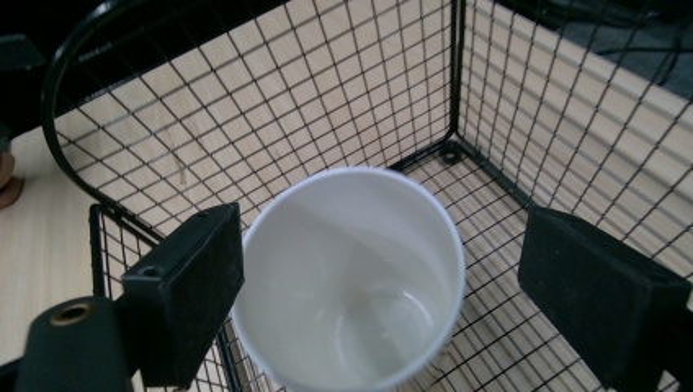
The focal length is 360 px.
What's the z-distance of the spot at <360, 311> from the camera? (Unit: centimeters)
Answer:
19.8 cm
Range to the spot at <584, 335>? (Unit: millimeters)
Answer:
60 mm
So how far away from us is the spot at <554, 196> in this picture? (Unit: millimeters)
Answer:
203 mm
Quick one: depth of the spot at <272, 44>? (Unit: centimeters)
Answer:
38.9 cm
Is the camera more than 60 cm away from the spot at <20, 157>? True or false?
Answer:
False
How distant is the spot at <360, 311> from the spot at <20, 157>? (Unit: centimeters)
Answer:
40.5 cm
